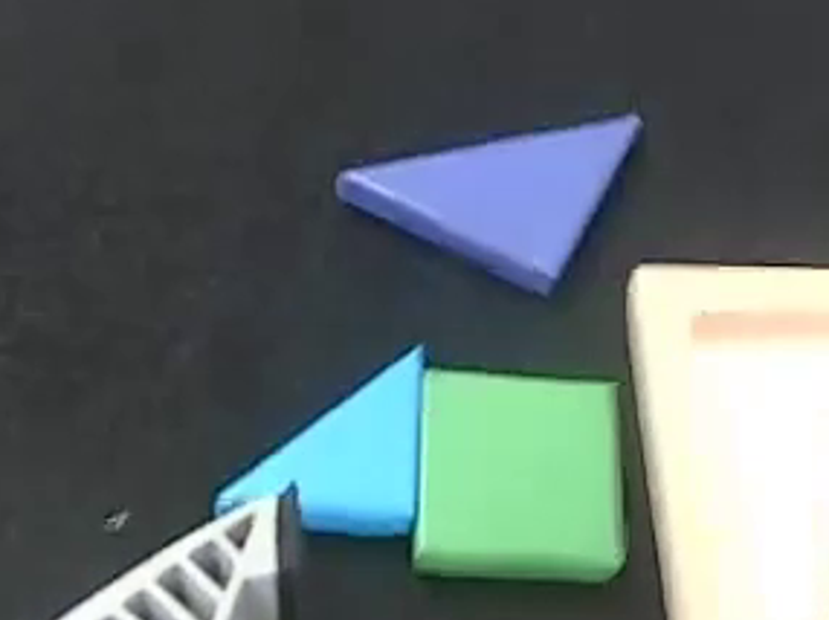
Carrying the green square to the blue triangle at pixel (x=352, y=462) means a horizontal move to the left in the frame.
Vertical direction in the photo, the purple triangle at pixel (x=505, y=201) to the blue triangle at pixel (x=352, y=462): down.
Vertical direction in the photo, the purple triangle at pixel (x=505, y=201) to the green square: down.
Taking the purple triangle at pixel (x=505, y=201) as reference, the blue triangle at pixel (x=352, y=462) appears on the left side in the photo.
